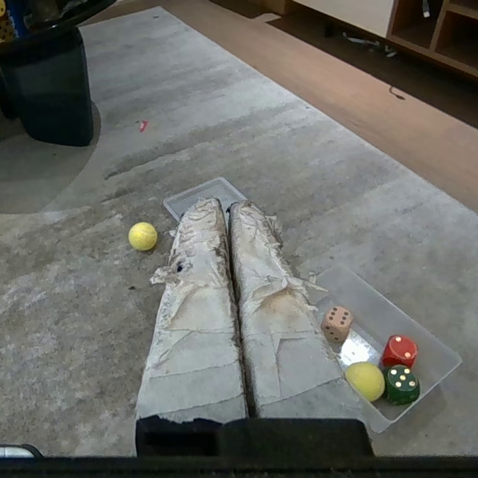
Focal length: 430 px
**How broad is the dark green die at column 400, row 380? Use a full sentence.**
The breadth of the dark green die at column 400, row 380 is about 5.1 centimeters.

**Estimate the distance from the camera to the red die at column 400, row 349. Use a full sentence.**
In this image, the depth of the red die at column 400, row 349 is roughly 71.9 centimeters.

